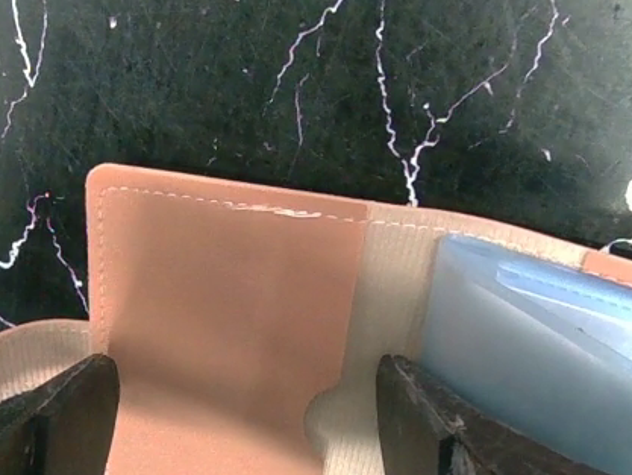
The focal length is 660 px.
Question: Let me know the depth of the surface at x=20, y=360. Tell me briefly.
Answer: It's roughly 15.4 cm from the lens.

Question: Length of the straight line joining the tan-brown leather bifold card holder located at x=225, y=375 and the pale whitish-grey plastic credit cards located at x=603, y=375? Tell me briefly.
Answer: I get 7.9 cm.

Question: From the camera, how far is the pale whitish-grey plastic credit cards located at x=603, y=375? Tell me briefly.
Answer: Approximately 12.2 cm.

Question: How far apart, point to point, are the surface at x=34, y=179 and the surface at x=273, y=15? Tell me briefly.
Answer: I get 7.3 cm.

